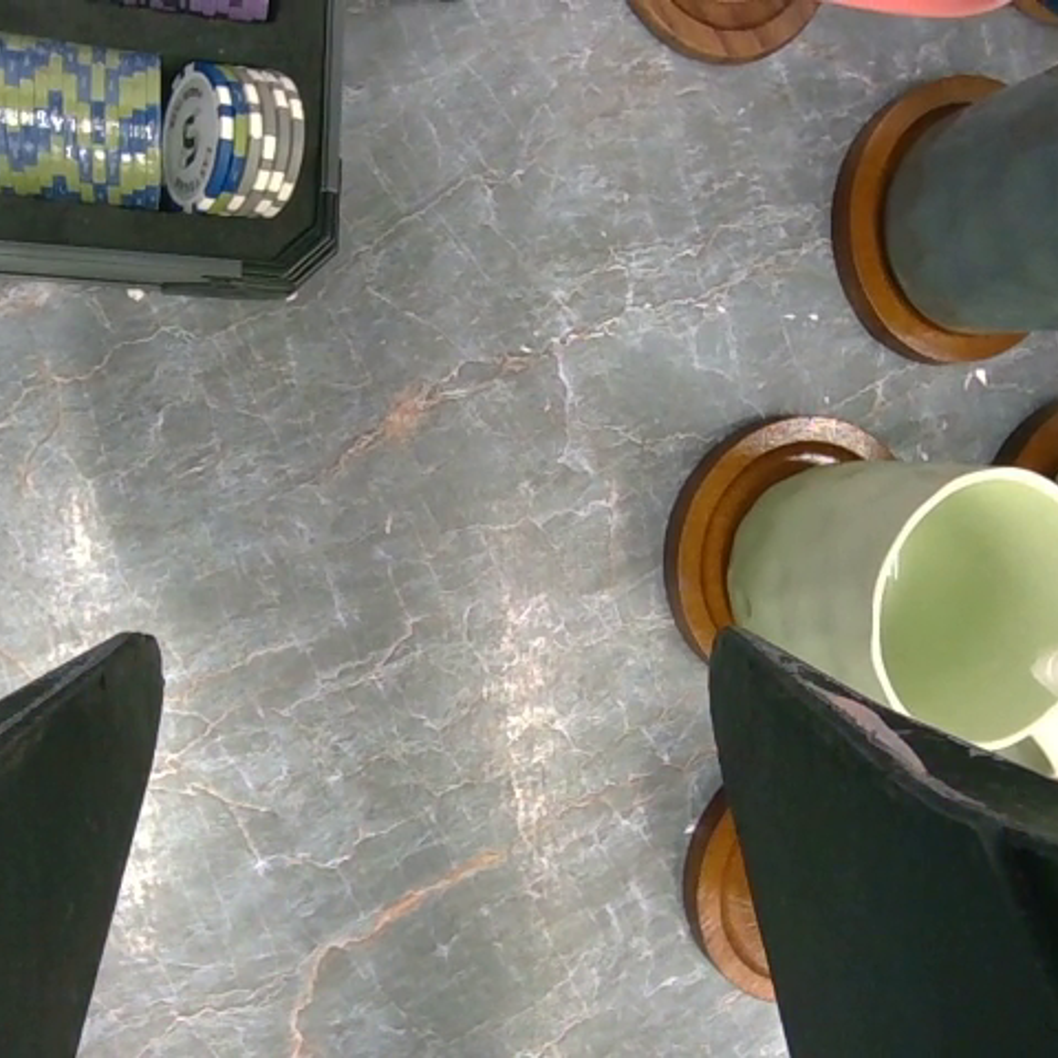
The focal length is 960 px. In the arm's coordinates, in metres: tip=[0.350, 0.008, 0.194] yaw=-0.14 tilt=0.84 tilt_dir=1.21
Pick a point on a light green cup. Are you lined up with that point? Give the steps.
Light green cup: at (981, 549)
Spot straight below the gripper: (308, 549)
Error right in the picture ≈ 0.224 m
Error up in the picture ≈ -0.001 m
Picture right, in the arm's axes = (cos(yaw), sin(yaw)) = (cos(-0.14), sin(-0.14)) = (0.990, -0.140)
Picture up, in the arm's axes = (-sin(yaw), cos(yaw)) = (0.140, 0.990)
Move = error right × picture right + error up × picture up = 0.224 × (0.990, -0.140) + (-0.001) × (0.140, 0.990) = (0.222, -0.032) m
Goal = tip + move = (0.350, 0.008) + (0.222, -0.032) = (0.572, -0.024) m
Distance to move = √(0.222² + (-0.032)²) = 0.224 m
Lined up (within 0.02 m)? 0.224 ≥ 0.02, so no
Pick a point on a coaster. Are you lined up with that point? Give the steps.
Coaster: at (931, 100)
Spot straight below the gripper: (308, 549)
Error right in the picture ≈ 0.238 m
Error up in the picture ≈ 0.168 m
Picture right, in the arm's axes = (cos(yaw), sin(yaw)) = (cos(-0.14), sin(-0.14)) = (0.990, -0.140)
Picture up, in the arm's axes = (-sin(yaw), cos(yaw)) = (0.140, 0.990)
Move = error right × picture right + error up × picture up = 0.238 × (0.990, -0.140) + 0.168 × (0.140, 0.990) = (0.259, 0.133) m
Goal = tip + move = (0.350, 0.008) + (0.259, 0.133) = (0.609, 0.141) m
Distance to move = √(0.259² + 0.133²) = 0.291 m
Lined up (within 0.02 m)? 0.291 ≥ 0.02, so no
